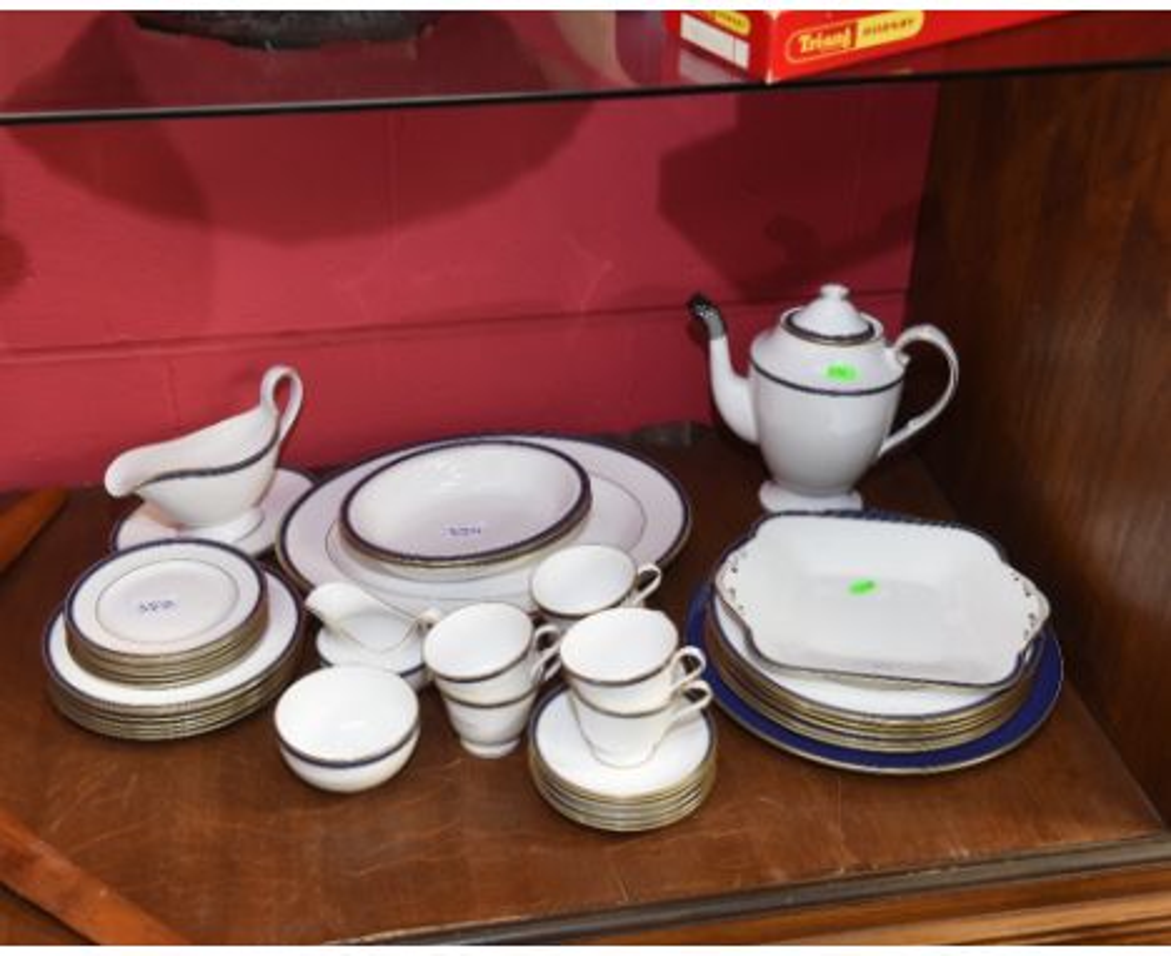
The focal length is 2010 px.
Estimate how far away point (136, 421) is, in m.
1.905
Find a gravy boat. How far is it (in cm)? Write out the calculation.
Position in the image: (213, 466)
Endpoints: (116, 496), (299, 411)
Size in pixels = sqrt((299 - 116)^2 + (496 - 411)^2) = 202 px
Real size ≈ 18.0 cm
Distance = focal length * real size / size in pixels = 2010 * 18.0 / 202 = 179.1 cm
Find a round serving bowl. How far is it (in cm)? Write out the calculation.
Position in the image: (466, 509)
Endpoints: (341, 529), (589, 489)
Size in pixels = sqrt((589 - 341)^2 + (529 - 489)^2) = 251 px
Real size ≈ 22.8 cm
Distance = focal length * real size / size in pixels = 2010 * 22.8 / 251 = 182.6 cm
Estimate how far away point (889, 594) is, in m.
1.742
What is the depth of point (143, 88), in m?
1.462
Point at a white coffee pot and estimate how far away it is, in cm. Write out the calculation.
Position in the image: (819, 396)
Endpoints: (716, 401), (954, 389)
Size in pixels = sqrt((954 - 716)^2 + (401 - 389)^2) = 238 px
Real size ≈ 21.0 cm
Distance = focal length * real size / size in pixels = 2010 * 21.0 / 238 = 177.4 cm
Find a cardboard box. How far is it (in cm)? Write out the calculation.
Position in the image: (829, 36)
Endpoints: (669, 31), (1049, 16)
Size in pixels = sqrt((1049 - 669)^2 + (31 - 16)^2) = 380 px
Real size ≈ 27.8 cm
Distance = focal length * real size / size in pixels = 2010 * 27.8 / 380 = 147.0 cm
